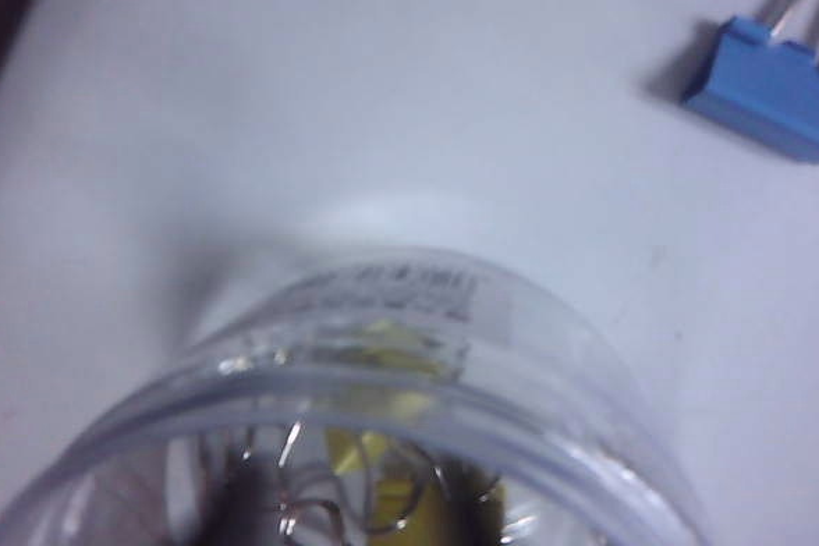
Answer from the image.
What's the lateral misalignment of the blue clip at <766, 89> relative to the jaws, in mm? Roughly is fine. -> 65 right
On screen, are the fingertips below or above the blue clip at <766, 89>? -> below
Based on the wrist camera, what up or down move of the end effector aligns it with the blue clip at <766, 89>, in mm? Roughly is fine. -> 47 up
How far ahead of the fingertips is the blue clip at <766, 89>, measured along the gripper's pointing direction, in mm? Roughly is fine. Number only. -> 35
